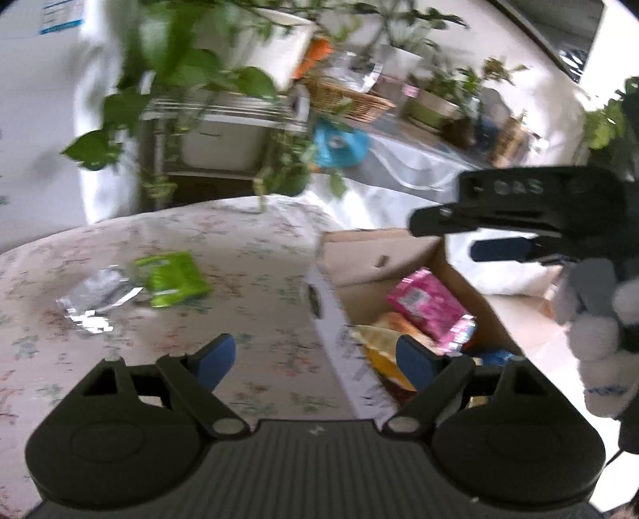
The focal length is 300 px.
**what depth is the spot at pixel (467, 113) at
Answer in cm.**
69.3 centimeters

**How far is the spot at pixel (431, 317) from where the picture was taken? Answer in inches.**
10.8 inches

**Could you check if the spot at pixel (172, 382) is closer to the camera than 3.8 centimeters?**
no

